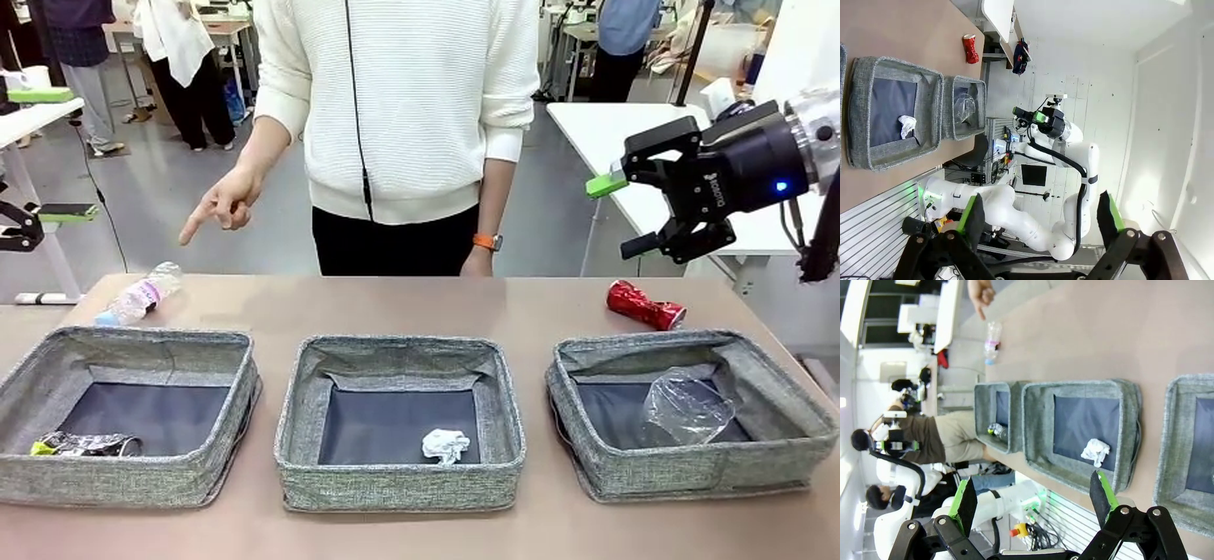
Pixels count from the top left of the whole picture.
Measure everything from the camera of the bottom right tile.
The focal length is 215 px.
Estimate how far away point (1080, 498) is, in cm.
52.1
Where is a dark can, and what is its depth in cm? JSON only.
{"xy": [997, 430], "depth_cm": 78.2}
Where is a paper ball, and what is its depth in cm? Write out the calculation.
Pixel: (1095, 450)
Edge pixels: (1085, 446), (1105, 457)
Size in pixels = sqrt((1105 - 1085)^2 + (457 - 446)^2) = 23 px
True size: about 4.9 cm
Distance from the camera = focal length * true size / size in pixels = 215 * 4.9 / 23 = 45.8 cm
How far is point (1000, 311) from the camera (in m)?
2.565
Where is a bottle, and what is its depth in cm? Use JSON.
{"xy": [991, 342], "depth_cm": 78.5}
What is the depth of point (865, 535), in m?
2.829
